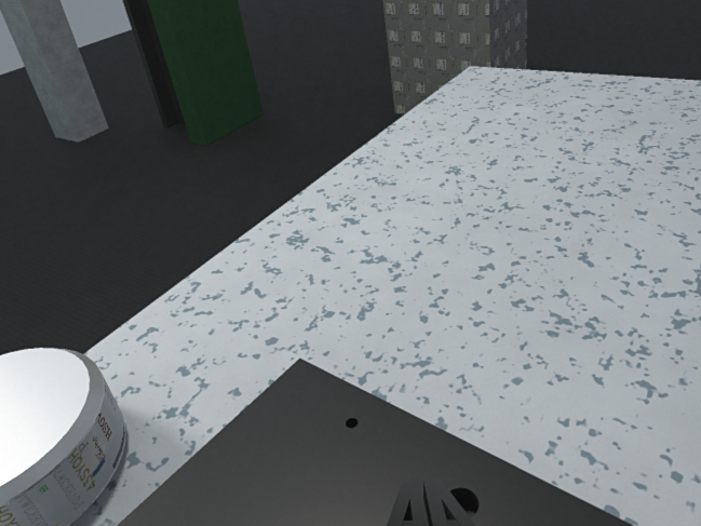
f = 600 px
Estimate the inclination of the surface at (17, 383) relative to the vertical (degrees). roughly 90°
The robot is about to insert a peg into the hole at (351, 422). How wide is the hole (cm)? roughly 0.5 centimetres
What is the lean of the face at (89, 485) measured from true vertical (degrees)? roughly 0°
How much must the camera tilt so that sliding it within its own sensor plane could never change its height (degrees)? roughly 55°
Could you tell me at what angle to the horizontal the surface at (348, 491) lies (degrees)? roughly 0°
